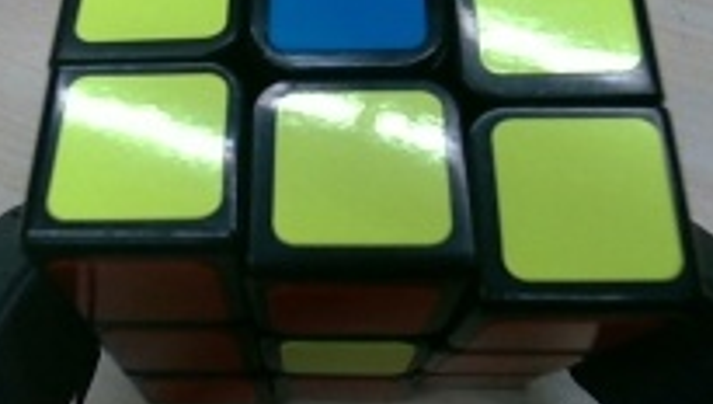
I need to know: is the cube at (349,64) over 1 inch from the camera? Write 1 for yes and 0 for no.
1

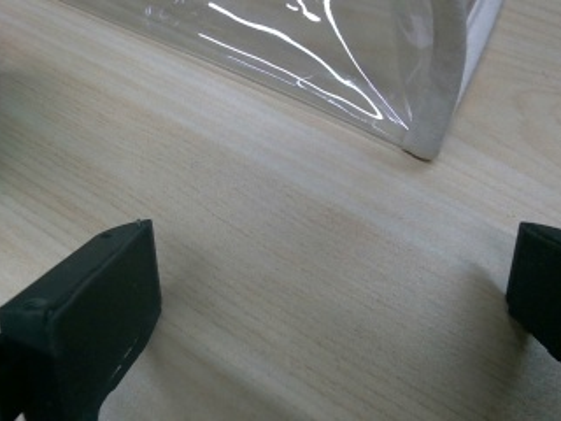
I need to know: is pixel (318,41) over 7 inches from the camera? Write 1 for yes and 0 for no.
0

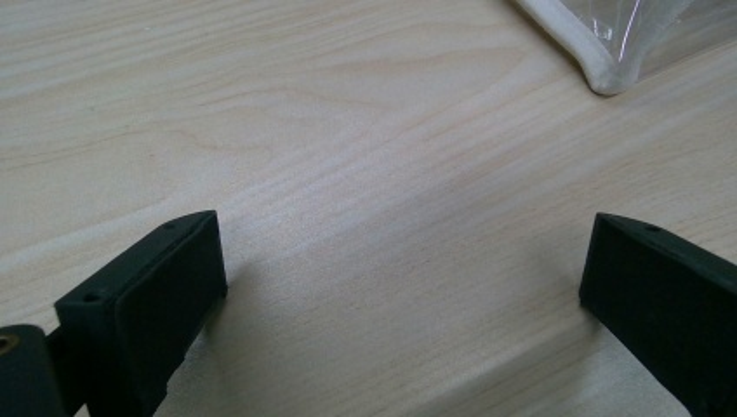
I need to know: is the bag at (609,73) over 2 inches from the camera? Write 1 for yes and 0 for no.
1

